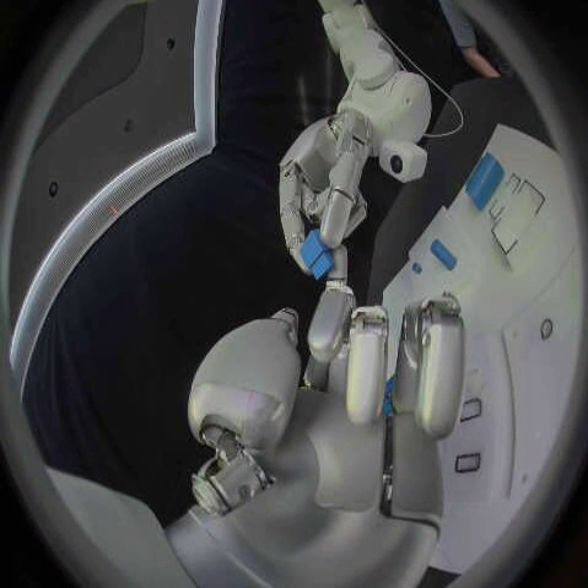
point (x=269, y=197) further than 20 in from cam
a) Yes
b) No
a
What distance separates point (x=219, y=232) from the camera?
a) 36 in
b) 4 in
c) 9 in
d) 18 in
a
How far would I have to move to get from point (x=242, y=146) to point (x=269, y=197) in a straight line?
a) 74 in
b) 22 in
c) 40 in
b
Estimate how far from the lens point (x=253, y=184) is.
a) 21 in
b) 45 in
c) 203 in
d) 96 in
b
What's the distance to point (x=227, y=203) from the camera position?
a) 41 in
b) 113 in
c) 188 in
d) 68 in
a
what depth is point (x=249, y=155) at
a) 10 in
b) 48 in
c) 22 in
d) 5 in
b
